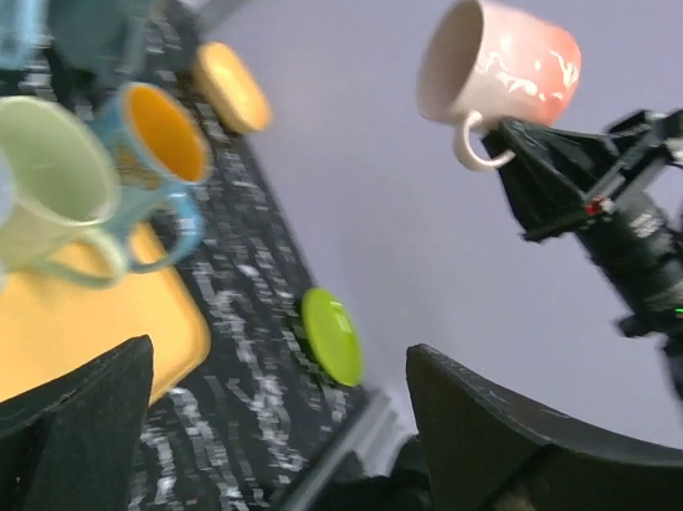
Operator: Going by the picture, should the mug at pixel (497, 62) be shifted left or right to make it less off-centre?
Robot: left
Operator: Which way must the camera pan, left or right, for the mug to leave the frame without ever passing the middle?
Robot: left
